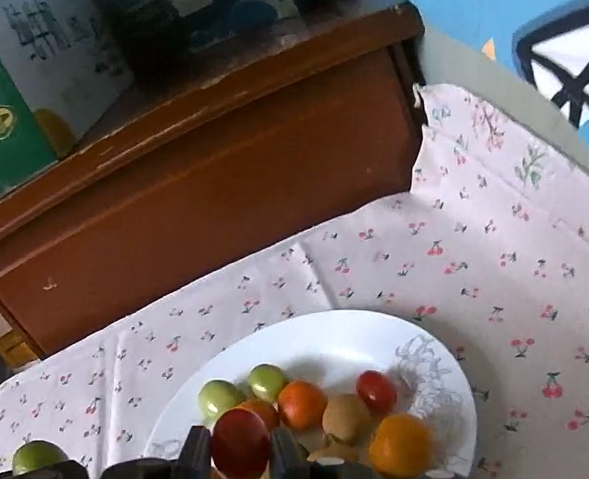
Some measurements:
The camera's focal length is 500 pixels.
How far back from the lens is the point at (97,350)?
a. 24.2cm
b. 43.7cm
b.
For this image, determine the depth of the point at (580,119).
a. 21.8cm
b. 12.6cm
a.
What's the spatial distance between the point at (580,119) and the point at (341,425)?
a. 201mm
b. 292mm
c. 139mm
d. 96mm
a.
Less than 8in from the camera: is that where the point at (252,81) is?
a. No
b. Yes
a.
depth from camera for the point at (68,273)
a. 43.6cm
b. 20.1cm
a.
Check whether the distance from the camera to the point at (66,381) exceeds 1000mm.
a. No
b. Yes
a.
